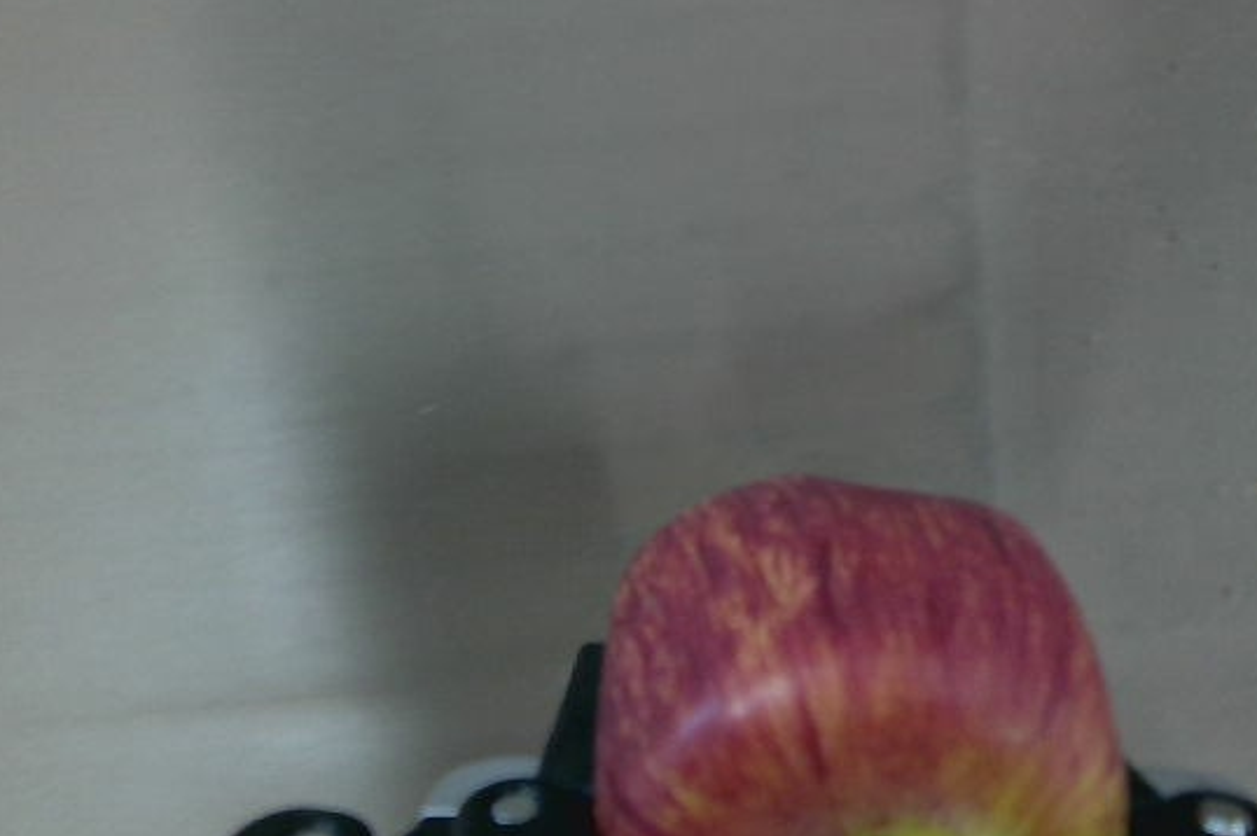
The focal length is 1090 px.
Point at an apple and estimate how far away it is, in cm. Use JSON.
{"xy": [858, 722], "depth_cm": 10.3}
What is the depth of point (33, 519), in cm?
21.8
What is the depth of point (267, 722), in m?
0.23
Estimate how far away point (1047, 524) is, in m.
0.21
